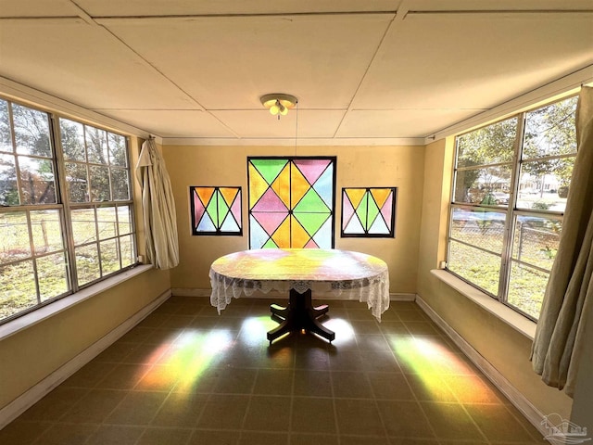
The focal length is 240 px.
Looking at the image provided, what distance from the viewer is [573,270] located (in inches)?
46.9

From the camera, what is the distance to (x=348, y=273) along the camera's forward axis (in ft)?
7.06

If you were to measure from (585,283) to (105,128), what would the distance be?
12.0 ft

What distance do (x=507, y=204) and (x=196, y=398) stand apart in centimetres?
280

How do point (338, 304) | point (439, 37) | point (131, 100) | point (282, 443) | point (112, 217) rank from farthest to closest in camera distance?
point (338, 304) → point (112, 217) → point (131, 100) → point (282, 443) → point (439, 37)

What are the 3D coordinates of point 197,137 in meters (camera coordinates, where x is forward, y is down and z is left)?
(3.16, -1.10, 1.28)

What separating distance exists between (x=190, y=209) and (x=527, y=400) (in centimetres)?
370

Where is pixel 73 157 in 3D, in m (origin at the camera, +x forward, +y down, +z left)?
(2.11, -0.56, 1.93)

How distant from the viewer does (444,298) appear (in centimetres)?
264

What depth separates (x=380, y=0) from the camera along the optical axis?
0.85 m

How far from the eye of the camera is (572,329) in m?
1.13

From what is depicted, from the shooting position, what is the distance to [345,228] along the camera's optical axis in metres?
3.33

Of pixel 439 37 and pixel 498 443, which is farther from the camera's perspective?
pixel 498 443

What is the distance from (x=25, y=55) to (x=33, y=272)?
144 centimetres

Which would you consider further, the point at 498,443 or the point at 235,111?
the point at 235,111

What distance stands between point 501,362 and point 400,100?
2103mm

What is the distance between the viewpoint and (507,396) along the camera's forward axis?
1.77 metres

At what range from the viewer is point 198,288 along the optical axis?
136 inches

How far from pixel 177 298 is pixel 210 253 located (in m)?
0.78

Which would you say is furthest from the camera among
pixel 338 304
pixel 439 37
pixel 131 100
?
pixel 338 304

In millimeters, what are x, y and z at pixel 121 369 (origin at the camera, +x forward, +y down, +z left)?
(2025, 1218, 1448)

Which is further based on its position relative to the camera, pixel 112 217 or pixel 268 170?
pixel 268 170

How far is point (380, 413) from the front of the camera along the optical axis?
164 centimetres
